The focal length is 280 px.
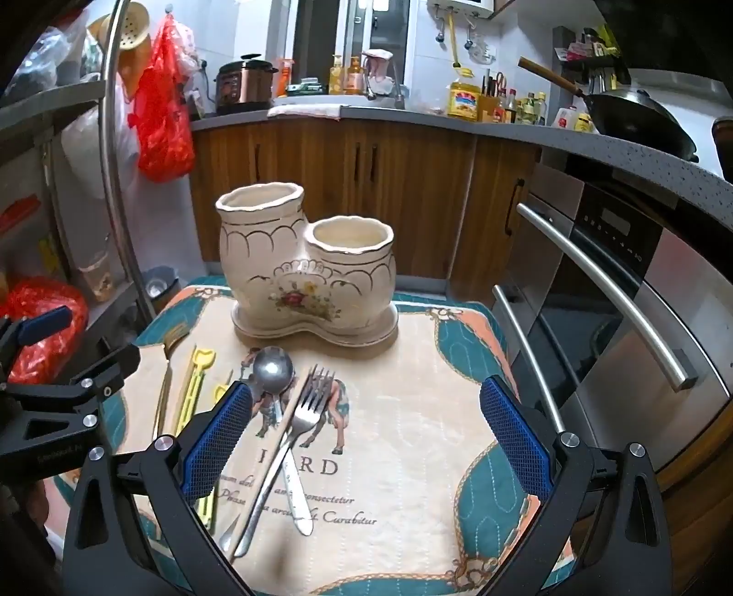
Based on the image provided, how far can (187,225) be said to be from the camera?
1.07m

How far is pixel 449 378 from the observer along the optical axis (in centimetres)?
26.8

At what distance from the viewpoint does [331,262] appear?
0.765 ft

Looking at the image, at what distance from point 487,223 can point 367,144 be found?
1.700 ft

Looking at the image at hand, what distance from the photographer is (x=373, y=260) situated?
236mm

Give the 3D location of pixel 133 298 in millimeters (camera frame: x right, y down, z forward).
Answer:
(-503, -11, 453)

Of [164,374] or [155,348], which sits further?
[155,348]

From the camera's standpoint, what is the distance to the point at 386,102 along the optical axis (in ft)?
3.90

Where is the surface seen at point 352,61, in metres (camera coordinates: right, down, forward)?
(-0.083, -1.387, 1.179)

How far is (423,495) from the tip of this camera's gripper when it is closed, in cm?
12.0

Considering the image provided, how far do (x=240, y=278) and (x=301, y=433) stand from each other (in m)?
0.14

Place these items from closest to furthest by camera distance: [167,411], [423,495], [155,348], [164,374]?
1. [423,495]
2. [167,411]
3. [164,374]
4. [155,348]

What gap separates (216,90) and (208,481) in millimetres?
1415

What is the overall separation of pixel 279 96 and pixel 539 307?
1.66m

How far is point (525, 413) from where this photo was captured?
0.08 m

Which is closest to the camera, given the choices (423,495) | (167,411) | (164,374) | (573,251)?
(423,495)

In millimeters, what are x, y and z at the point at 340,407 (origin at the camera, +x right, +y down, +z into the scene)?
(-23, 92, 237)

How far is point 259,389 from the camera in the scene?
23.8 cm

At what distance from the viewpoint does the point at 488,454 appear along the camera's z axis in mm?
196

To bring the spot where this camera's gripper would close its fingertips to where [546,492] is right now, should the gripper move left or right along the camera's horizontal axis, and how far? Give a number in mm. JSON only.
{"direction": "right", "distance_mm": 47}

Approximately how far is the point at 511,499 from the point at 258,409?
0.742ft

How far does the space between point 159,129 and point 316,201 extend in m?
0.69

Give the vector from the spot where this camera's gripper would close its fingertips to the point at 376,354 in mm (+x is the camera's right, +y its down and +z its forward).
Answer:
(9, 16, 162)

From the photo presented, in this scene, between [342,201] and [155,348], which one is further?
[342,201]

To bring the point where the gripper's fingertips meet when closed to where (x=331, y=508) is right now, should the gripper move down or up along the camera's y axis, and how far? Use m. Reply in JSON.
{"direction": "down", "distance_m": 0.109}

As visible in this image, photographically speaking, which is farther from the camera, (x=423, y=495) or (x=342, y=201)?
(x=342, y=201)

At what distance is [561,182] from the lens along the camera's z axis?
40.6cm
